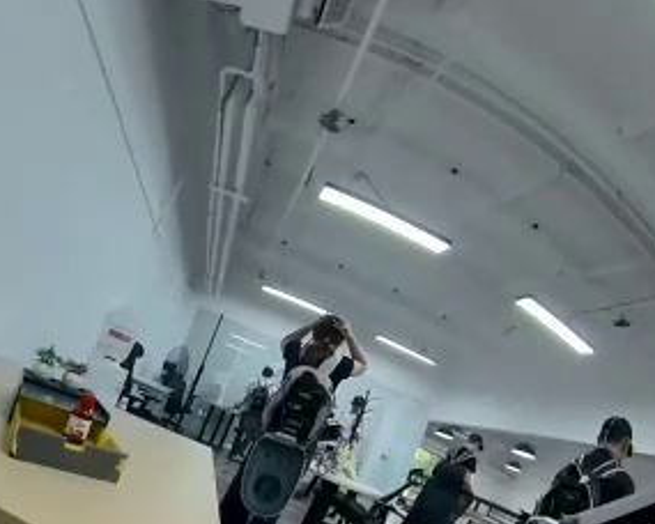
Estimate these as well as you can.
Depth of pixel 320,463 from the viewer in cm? 232 centimeters
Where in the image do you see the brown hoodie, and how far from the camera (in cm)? not found
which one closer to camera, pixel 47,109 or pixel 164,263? pixel 47,109
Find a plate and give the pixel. not in the image
